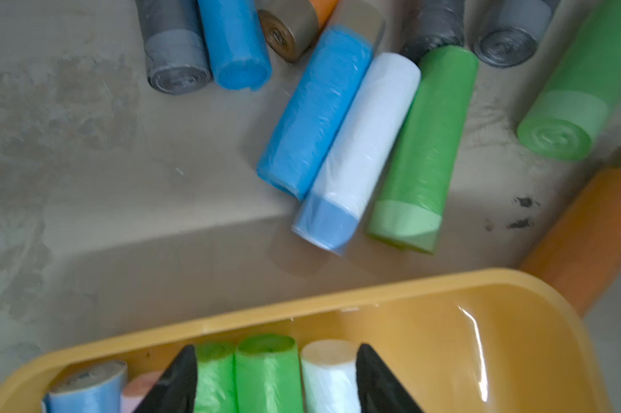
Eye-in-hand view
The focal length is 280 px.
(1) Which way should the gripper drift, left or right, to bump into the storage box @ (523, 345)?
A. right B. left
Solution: A
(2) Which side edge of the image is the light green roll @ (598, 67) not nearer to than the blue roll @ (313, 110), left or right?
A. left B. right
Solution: A
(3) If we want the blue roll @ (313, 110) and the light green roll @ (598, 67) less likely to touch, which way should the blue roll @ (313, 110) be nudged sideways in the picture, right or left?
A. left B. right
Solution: A
